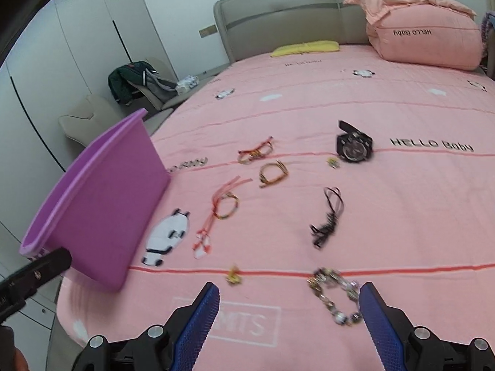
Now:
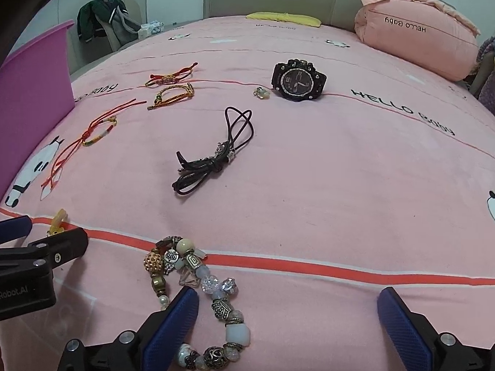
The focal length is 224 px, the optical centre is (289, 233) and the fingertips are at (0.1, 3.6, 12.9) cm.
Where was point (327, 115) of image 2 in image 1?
[381, 175]
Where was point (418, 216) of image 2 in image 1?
[440, 236]
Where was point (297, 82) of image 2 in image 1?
[354, 149]
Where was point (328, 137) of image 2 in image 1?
[384, 195]
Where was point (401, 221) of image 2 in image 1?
[430, 241]
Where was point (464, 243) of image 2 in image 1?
[472, 245]
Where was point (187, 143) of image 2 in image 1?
[307, 215]
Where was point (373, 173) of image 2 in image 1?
[413, 215]
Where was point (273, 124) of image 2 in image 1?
[351, 192]
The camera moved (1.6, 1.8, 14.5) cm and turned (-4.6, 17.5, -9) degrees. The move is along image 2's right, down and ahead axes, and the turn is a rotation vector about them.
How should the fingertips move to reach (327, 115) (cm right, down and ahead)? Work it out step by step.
In image 1: (381, 175)
Lens distortion: too large to triangulate
Depth ≈ 21.1 cm
Right of the camera ≈ 4.0 cm
Down from the camera ≈ -12.5 cm
Offset = (right, down, depth) − fingertips = (4.0, -12.5, 21.1) − (0.1, 3.6, 12.9) = (3.9, -16.1, 8.2) cm
Between the fingers? no
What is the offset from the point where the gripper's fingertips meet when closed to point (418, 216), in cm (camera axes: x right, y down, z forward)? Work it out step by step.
In image 1: (440, 236)
Lens distortion: too large to triangulate
Depth ≈ 14.5 cm
Right of the camera ≈ 9.4 cm
Down from the camera ≈ -1.2 cm
Offset = (right, down, depth) − fingertips = (9.4, -1.2, 14.5) − (0.1, 3.6, 12.9) = (9.3, -4.8, 1.6) cm
Between the fingers? no
